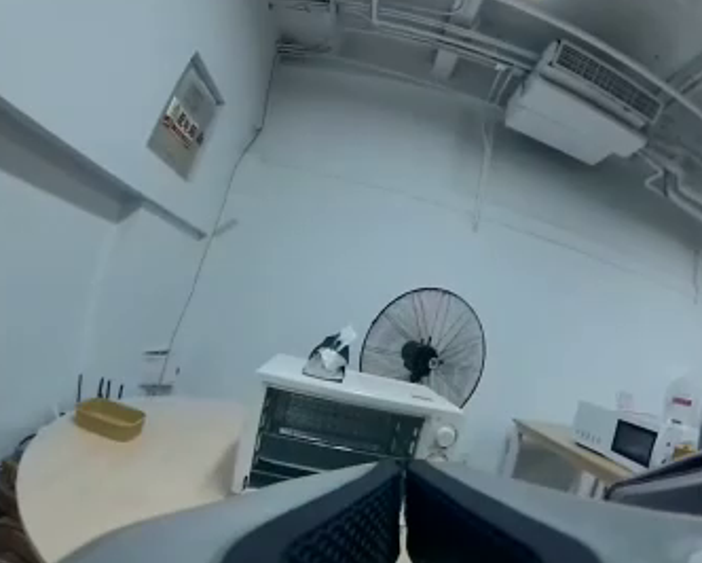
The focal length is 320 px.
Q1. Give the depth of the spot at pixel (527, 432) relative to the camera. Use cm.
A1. I'd estimate 173.7 centimeters.

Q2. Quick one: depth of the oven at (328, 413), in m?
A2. Estimated at 0.811 meters.

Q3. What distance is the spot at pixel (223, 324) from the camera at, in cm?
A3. Somewhere near 208.3 centimeters.

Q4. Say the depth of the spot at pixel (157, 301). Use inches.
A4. It's 70.3 inches away.

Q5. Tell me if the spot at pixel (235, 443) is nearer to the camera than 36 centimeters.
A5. no

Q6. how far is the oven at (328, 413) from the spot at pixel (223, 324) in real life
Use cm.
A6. About 149.7 centimeters apart.

